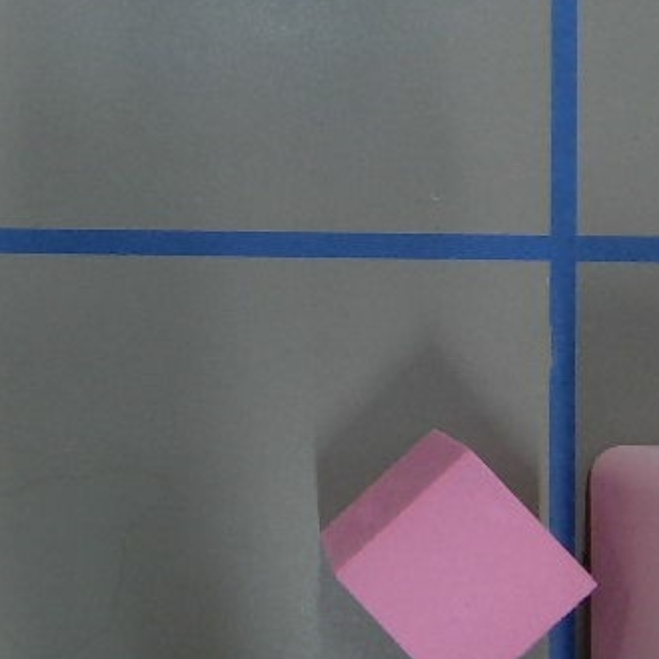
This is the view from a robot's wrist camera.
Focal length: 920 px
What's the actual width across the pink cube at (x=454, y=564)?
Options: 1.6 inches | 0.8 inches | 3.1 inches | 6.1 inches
3.1 inches
